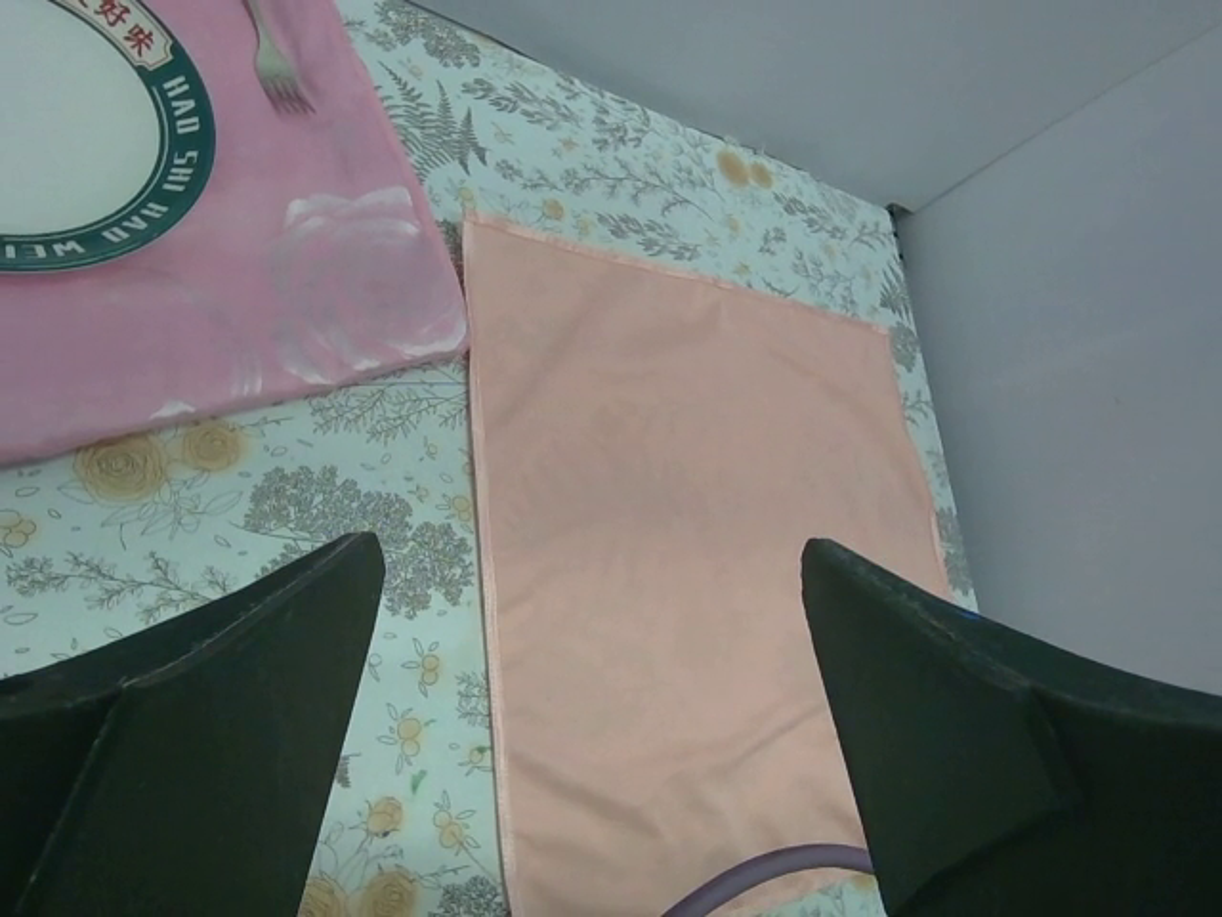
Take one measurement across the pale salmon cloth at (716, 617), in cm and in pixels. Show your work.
True size ≈ 44.6 cm
Opposite edges: (695, 277), (732, 865)
Apparent size = sqrt((732 - 695)^2 + (865 - 277)^2) = 589 px
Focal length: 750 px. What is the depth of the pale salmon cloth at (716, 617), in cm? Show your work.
Distance = focal length * true size / apparent size = 750 * 44.6 / 589 = 56.8 cm
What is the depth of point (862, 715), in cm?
11.7
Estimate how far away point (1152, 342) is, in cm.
67.0
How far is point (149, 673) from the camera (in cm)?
8.0
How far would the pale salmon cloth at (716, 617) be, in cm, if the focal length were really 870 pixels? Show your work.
Distance = focal length * true size / apparent size = 870 * 44.6 / 589 = 65.9 cm
